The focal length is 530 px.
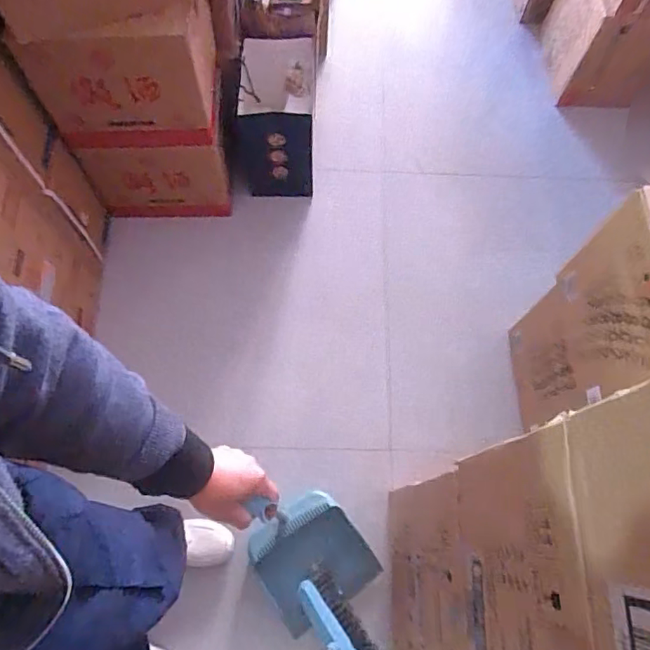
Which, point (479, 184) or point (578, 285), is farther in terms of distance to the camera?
point (479, 184)

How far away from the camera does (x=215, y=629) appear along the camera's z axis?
1.082 meters

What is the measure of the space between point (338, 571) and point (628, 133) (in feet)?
5.311

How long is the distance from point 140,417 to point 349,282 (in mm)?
1172

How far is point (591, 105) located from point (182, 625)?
6.071 feet

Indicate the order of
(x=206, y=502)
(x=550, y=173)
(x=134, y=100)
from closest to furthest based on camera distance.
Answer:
(x=206, y=502) < (x=134, y=100) < (x=550, y=173)

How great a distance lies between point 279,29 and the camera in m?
1.254

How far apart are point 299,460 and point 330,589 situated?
0.273 metres

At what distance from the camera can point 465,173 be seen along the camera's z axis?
1598 mm

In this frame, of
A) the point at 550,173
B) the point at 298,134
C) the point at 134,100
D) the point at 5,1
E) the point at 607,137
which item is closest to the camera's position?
the point at 5,1

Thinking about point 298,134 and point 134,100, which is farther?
point 298,134

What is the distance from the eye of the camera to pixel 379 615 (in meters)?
1.078

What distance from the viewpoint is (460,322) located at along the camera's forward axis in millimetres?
1471

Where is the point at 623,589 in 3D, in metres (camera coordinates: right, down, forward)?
(0.174, 0.154, 0.305)

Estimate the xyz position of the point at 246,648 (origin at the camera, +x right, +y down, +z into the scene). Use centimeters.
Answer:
(-16.0, 65.7, 106.6)

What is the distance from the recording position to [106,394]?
1.289ft

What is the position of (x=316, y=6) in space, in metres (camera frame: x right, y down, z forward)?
(-0.021, -0.775, 1.279)

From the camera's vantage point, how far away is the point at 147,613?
66.5cm

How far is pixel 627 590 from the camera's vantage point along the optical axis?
0.988 ft

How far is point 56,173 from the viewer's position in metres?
1.204

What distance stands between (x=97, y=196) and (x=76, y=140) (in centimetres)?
17.7

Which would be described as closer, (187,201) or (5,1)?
(5,1)

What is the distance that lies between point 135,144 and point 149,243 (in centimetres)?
53.2
